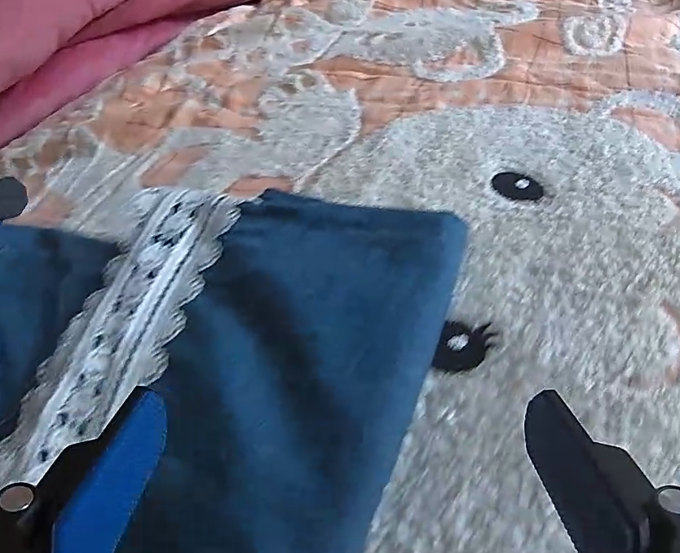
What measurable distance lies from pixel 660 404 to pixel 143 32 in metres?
0.770

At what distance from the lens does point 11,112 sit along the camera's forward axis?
0.550 metres

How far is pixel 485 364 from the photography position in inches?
7.24

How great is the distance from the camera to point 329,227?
0.735 feet

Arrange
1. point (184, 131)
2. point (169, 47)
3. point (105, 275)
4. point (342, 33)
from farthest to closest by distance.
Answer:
1. point (169, 47)
2. point (342, 33)
3. point (184, 131)
4. point (105, 275)

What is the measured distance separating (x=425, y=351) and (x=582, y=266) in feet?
0.281

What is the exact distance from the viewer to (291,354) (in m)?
0.188

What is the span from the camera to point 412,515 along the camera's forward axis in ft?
0.506

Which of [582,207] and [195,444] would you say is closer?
[195,444]

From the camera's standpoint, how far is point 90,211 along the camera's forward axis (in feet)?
1.113

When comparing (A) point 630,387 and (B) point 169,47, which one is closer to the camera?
(A) point 630,387

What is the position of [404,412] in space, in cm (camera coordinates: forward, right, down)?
(17.1, 2.2, 4.8)

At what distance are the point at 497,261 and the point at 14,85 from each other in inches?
25.58

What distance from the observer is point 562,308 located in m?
0.191

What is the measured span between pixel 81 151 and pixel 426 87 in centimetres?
31.4

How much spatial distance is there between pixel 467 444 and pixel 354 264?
0.282 feet

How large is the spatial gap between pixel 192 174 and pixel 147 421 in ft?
0.841

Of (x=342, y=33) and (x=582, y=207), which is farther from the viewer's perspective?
(x=342, y=33)

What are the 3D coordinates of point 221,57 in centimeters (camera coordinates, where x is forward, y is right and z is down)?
(49.2, -12.9, -23.5)

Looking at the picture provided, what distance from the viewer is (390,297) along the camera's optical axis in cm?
19.4

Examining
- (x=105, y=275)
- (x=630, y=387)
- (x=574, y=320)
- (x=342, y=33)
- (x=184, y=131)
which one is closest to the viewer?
(x=630, y=387)

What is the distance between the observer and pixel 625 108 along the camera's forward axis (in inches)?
11.47

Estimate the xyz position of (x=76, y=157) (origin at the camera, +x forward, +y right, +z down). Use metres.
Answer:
(0.414, -0.248, -0.111)
